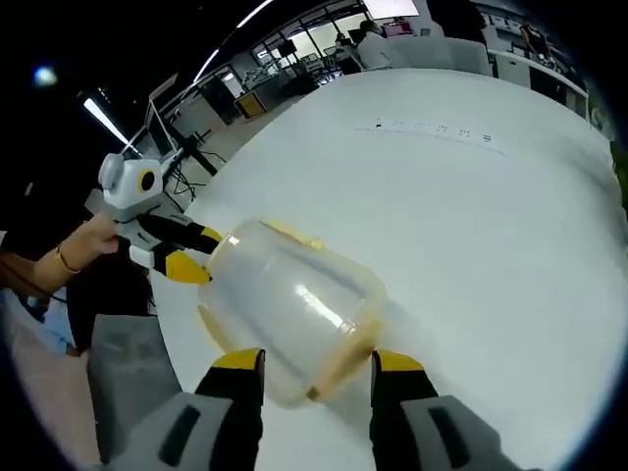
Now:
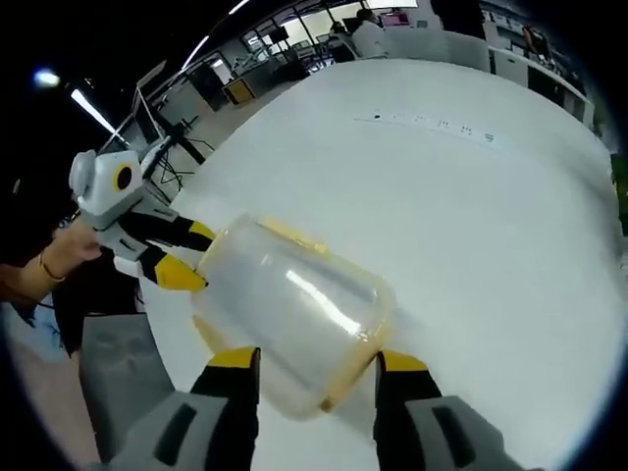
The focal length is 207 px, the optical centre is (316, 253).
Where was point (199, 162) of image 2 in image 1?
[212, 173]
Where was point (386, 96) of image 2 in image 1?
[387, 106]
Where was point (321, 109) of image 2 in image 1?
[326, 121]
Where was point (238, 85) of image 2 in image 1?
[250, 99]
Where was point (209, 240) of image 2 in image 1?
[216, 242]
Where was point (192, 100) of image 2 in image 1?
[205, 114]
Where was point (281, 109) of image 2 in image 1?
[289, 122]
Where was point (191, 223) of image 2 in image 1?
[203, 228]
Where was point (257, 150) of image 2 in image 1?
[266, 161]
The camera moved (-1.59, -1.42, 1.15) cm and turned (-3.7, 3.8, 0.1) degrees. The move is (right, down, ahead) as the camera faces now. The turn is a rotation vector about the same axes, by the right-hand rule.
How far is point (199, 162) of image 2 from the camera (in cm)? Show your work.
Match in image 1: (212, 173)
Lens distortion: too large to triangulate
Estimated depth ≈ 74.3 cm
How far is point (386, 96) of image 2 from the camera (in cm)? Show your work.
Match in image 1: (387, 106)
Lens distortion: too large to triangulate
Estimated depth ≈ 35.3 cm
